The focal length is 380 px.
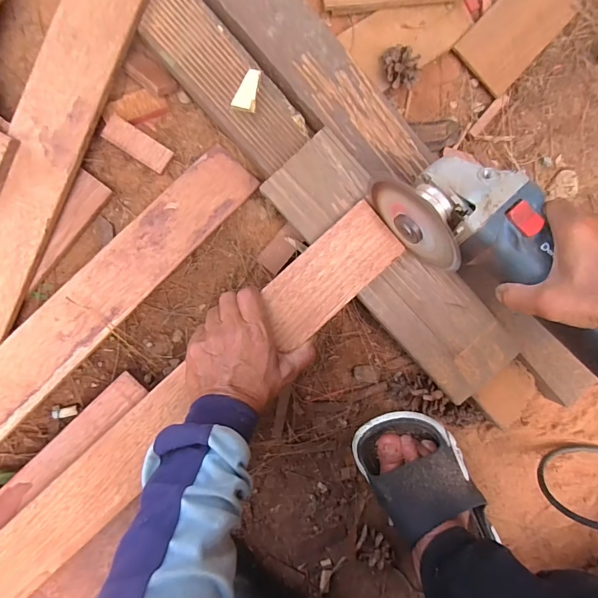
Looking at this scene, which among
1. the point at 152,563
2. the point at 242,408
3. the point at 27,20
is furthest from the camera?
the point at 27,20

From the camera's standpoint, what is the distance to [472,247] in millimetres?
300

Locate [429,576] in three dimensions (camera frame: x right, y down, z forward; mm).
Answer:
(132, 279, 376)

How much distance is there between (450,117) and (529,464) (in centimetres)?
43.5

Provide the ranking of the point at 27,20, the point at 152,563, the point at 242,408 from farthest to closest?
the point at 27,20
the point at 242,408
the point at 152,563

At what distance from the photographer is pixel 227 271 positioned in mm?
440

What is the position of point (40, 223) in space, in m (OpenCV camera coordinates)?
(-0.252, -0.074, 0.383)

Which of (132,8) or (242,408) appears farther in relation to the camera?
(132,8)

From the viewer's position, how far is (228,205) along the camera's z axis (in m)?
0.42

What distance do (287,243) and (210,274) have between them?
0.312 ft

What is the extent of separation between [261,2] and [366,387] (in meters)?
0.42

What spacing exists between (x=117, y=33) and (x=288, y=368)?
35.4 centimetres

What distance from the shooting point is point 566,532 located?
0.45 metres

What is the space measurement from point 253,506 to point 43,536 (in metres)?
0.21

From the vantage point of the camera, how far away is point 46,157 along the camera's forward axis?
0.38 meters

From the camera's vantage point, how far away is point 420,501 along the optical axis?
403 mm

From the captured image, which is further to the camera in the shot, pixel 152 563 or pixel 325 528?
pixel 325 528

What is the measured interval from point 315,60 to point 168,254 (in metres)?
0.25

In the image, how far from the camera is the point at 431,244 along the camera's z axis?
0.32 metres

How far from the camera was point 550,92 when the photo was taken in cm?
44.2

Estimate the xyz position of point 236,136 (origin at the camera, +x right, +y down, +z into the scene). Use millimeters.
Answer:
(-64, -167, 392)

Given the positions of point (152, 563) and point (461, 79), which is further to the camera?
point (461, 79)

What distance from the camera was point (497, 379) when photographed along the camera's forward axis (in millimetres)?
417
